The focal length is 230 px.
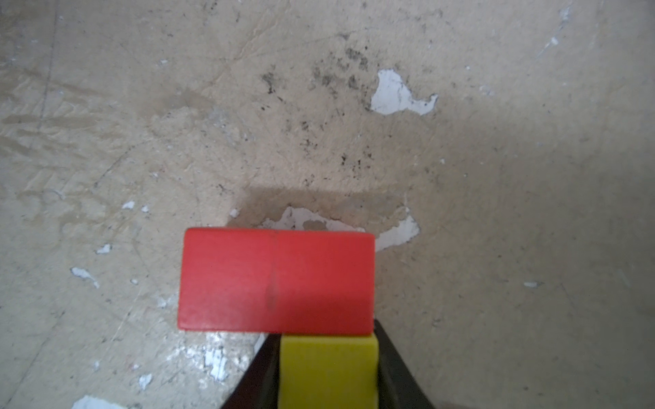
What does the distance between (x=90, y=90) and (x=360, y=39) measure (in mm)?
127

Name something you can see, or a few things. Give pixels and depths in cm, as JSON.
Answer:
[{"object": "red block", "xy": [277, 282], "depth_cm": 7.1}, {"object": "yellow block", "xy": [328, 372], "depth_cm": 7.0}]

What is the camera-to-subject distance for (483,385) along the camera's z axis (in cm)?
10.0

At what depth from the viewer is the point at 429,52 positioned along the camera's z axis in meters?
0.112

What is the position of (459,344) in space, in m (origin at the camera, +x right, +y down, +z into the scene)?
(0.058, 0.058, 0.101)

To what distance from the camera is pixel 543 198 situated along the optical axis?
107 millimetres

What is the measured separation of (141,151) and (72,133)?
0.104 ft

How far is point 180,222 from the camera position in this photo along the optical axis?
0.332 ft

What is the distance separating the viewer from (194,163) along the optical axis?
103 mm

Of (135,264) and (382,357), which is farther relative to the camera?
(135,264)

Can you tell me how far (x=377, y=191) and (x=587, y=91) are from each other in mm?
115

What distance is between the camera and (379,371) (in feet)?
0.241

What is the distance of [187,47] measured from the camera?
0.108 metres

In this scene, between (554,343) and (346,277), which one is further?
(554,343)

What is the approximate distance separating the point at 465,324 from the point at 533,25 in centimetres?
14.0

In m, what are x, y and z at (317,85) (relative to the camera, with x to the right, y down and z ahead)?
(-0.004, -0.052, 0.108)

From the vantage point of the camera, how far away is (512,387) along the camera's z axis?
100 mm
